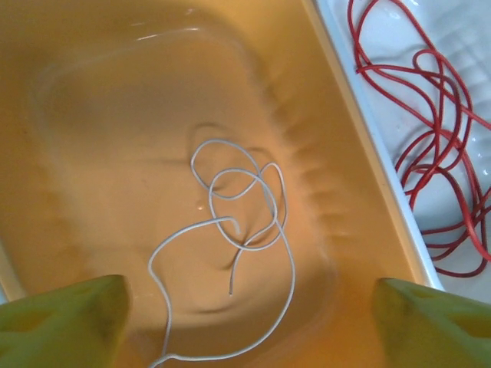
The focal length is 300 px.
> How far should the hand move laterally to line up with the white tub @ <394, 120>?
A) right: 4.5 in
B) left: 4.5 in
A
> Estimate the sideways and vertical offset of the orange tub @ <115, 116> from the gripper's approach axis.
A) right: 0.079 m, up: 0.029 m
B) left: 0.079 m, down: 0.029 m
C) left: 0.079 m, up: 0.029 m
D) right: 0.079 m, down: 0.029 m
C
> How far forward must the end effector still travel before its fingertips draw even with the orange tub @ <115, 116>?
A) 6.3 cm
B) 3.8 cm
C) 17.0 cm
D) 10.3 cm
D
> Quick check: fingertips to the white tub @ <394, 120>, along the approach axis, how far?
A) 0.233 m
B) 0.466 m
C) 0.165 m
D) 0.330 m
C
